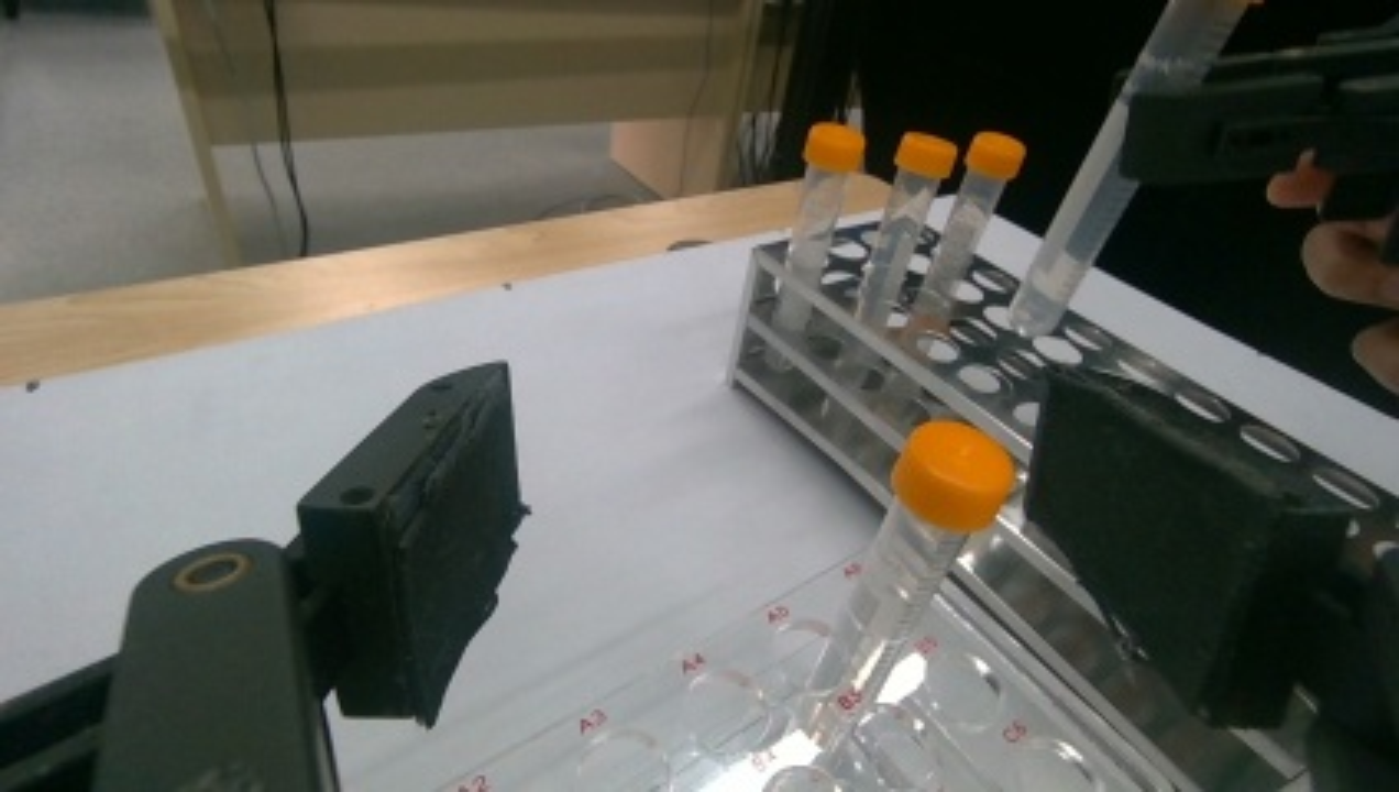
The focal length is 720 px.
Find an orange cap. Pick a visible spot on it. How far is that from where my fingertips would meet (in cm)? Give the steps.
Where the fingertips would meet: pixel (762, 409), depth: about 11.2 cm
Orange cap: pixel (955, 470), depth: about 13.4 cm
Forward = object depth - fingertip depth = 13.4 - 11.2 = 2.2 cm
Right of the fingertips: about 3.8 cm
Down from the fingertips: about 1.2 cm
Straight-line distance = sqrt(forward^2 + right^2 + down^2) = sqrt(2.2^2 + 3.8^2 + 1.2^2) = 4.6 cm
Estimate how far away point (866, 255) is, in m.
0.310
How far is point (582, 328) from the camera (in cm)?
36.8
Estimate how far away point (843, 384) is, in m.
0.282
